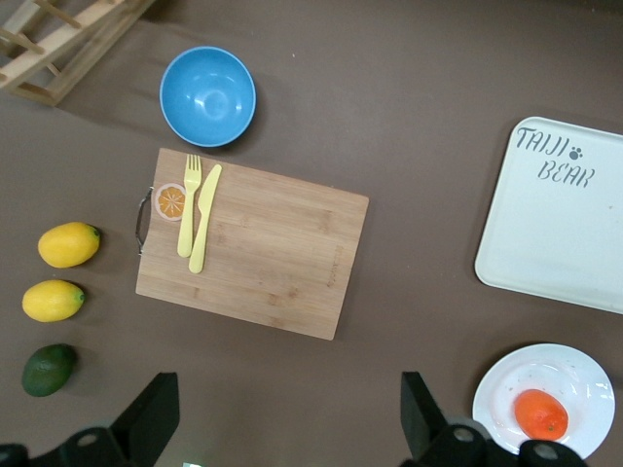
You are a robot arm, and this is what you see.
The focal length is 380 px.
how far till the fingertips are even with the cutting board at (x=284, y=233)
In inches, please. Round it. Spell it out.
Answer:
Seventeen inches.
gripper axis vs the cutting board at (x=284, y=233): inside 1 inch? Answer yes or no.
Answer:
No.
